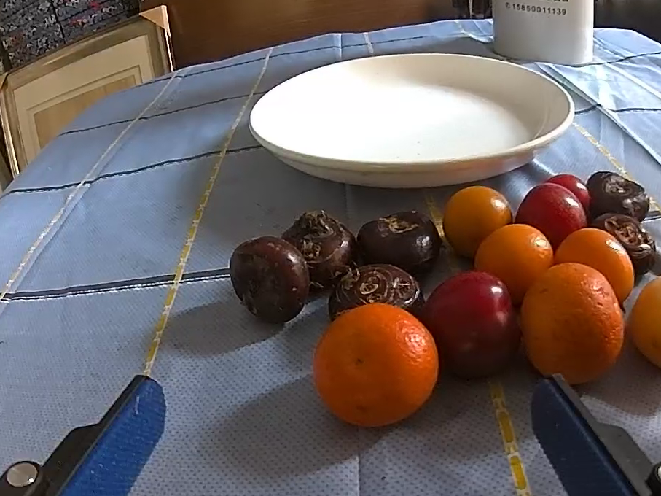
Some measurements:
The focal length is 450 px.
Operator: Pulling the white glazed plate near (x=542, y=96) to centre it in the picture: is the leading edge its left or right side?
Robot: left
Operator: If the red plums were pushed sideways toward the image's middle, would it go right or left?
Robot: left
Operator: Which side edge of the frame is the red plums closest to: right or left?
Robot: right
